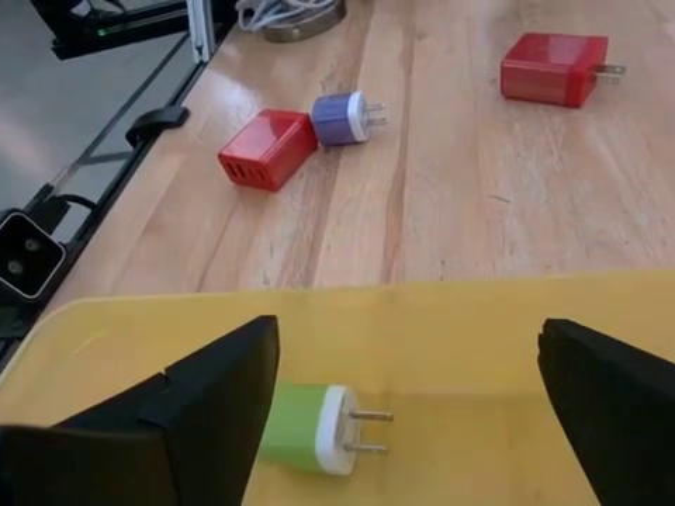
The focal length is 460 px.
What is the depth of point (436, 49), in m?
0.388
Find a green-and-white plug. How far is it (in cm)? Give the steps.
Pixel: (311, 430)
Opposite edges: (316, 472), (338, 386)
Size in the image = √((338 - 316)² + (472 - 386)²) = 89 px
Actual size ≈ 3.1 cm
Distance = focal length · actual size / size in the image = 460 · 3.1 / 89 = 16.0 cm
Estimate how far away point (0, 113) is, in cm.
293.0
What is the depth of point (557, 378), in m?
0.096
